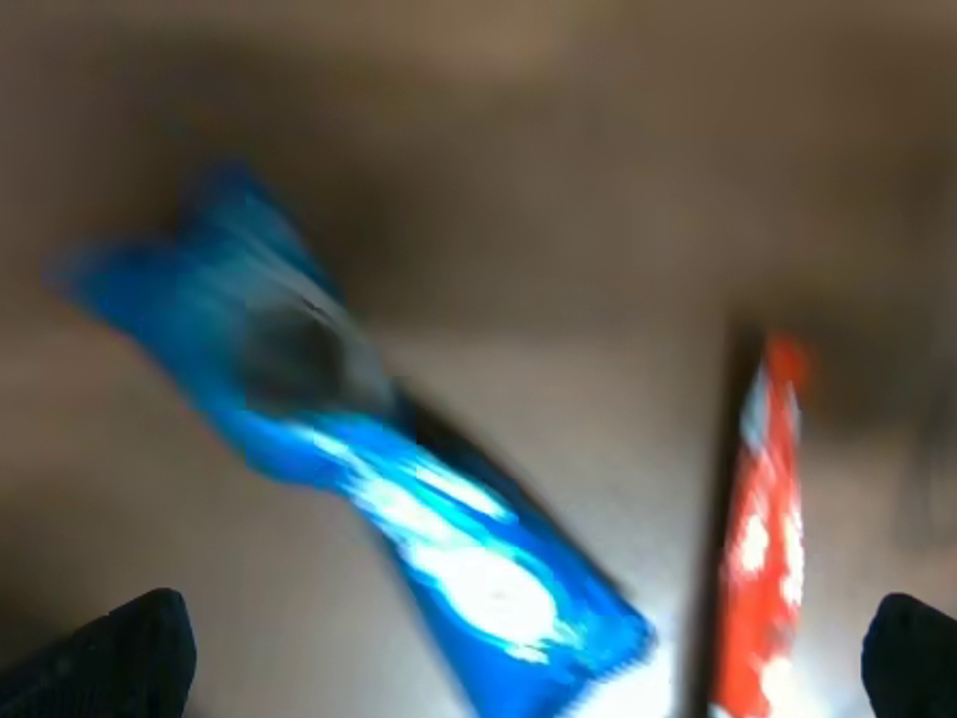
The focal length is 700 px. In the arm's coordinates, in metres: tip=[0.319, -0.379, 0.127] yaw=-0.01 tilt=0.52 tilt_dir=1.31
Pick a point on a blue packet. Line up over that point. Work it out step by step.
Blue packet: at (389, 492)
Spot straight below the gripper: (469, 525)
Offset right in the picture ~ -0.022 m
Offset up in the picture ~ 0.010 m
Picture right, in the arm's axes = (cos(yaw), sin(yaw)) = (cos(-0.01), sin(-0.01)) = (1.000, -0.010)
Picture up, in the arm's axes = (-sin(yaw), cos(yaw)) = (0.010, 1.000)
Move = offset right * picture right + offset up * picture up = -0.022 * (1.000, -0.010) + 0.010 * (0.010, 1.000) = (-0.022, 0.010) m
Goal = tip + move = (0.319, -0.379) + (-0.022, 0.010) = (0.297, -0.369) m
Length of the move = sqrt((-0.022)**2 + 0.010**2) = 0.024 m
Lined up already (within 0.02 m)? 0.024 >= 0.02, so no
